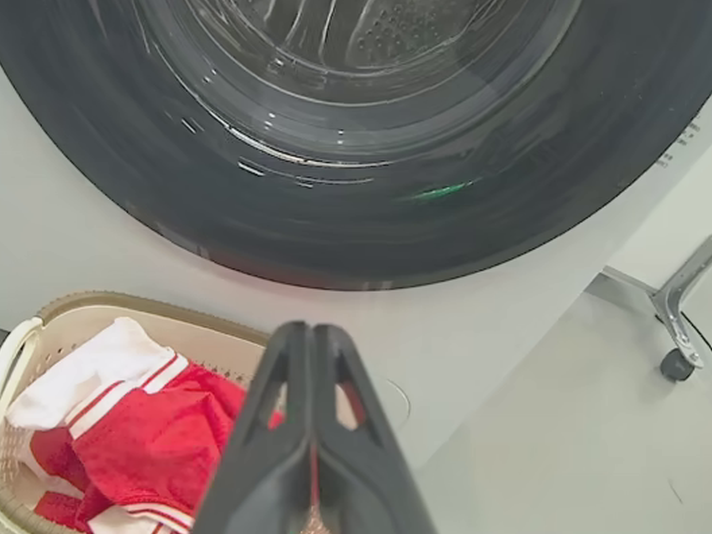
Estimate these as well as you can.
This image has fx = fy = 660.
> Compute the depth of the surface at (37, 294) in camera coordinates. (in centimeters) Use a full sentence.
The surface at (37, 294) lies at roughly 50.2 cm from the camera.
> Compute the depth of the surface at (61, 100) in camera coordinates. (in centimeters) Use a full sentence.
The surface at (61, 100) lies at roughly 37.4 cm from the camera.
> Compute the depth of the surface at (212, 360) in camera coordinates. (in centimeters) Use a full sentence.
The surface at (212, 360) lies at roughly 50.7 cm from the camera.
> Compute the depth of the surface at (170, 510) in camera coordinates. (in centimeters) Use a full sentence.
The surface at (170, 510) lies at roughly 41.0 cm from the camera.
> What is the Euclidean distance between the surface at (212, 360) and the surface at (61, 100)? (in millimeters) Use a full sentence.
Going straight from the surface at (212, 360) to the surface at (61, 100) covers 226 mm.
